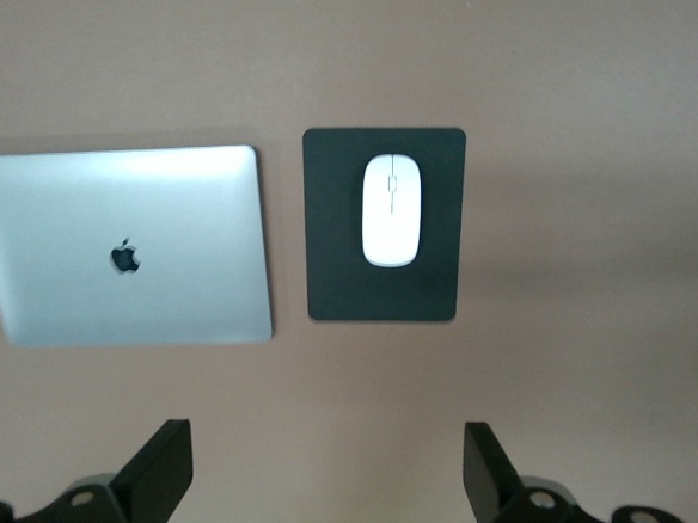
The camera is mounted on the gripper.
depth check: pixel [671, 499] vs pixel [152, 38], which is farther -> pixel [671, 499]
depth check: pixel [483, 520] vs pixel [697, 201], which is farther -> pixel [697, 201]
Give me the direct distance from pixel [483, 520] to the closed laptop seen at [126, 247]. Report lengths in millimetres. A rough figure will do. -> 472 mm
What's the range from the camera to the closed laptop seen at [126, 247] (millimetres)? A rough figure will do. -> 495 mm
